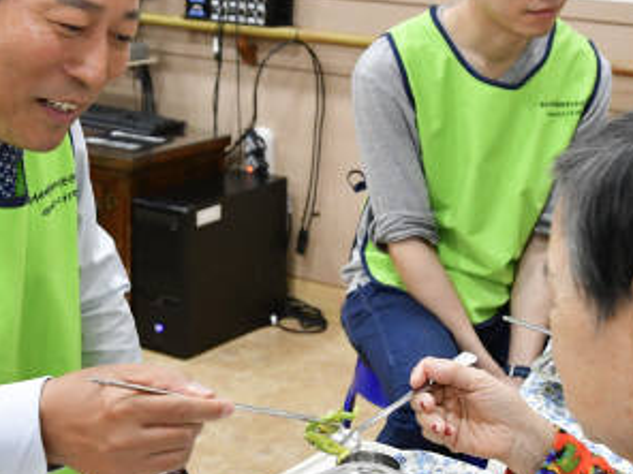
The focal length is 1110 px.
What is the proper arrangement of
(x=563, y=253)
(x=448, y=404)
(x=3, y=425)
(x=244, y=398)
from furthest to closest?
(x=244, y=398), (x=448, y=404), (x=3, y=425), (x=563, y=253)

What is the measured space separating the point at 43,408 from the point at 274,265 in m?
2.96

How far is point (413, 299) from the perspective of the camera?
216 cm

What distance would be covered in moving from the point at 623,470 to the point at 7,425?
2.31ft

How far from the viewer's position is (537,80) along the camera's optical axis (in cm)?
225

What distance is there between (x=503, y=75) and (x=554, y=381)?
0.80 m

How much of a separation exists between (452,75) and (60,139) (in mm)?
1067

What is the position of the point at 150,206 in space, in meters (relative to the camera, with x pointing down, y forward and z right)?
(-0.10, 3.62, -0.54)

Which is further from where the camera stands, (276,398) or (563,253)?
(276,398)

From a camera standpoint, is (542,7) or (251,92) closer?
(542,7)

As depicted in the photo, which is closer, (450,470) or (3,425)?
(3,425)

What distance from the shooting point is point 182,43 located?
4118 mm

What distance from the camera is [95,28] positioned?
47.5 inches

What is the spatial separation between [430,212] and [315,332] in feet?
5.90

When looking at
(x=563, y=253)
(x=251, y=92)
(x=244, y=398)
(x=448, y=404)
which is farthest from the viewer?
(x=251, y=92)

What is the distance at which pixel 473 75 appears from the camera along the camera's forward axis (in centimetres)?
221

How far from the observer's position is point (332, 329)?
397 centimetres

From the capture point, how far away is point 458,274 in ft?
7.30

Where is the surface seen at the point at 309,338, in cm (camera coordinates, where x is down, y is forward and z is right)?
(36, 389, -3)

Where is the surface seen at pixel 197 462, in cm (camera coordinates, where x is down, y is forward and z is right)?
(61, 297, -32)

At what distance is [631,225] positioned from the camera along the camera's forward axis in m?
0.81

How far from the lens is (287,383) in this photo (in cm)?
352

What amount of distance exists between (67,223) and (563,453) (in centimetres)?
68
